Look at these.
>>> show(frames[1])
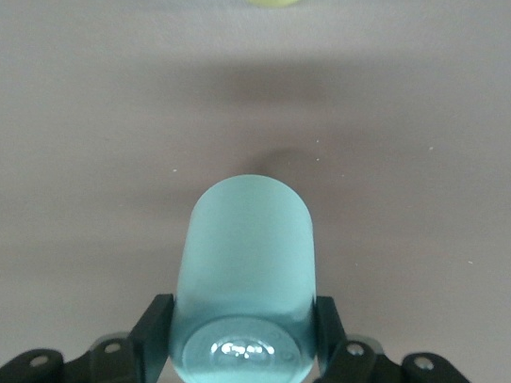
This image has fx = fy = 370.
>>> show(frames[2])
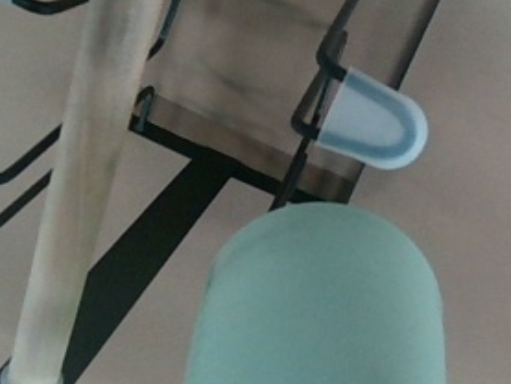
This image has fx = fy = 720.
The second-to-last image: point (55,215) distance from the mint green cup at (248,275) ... 253 mm
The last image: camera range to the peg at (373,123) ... 172 mm
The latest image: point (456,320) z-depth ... 364 mm
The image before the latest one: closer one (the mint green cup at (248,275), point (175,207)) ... The mint green cup at (248,275)
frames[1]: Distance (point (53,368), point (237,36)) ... 223 mm
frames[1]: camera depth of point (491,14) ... 240 mm
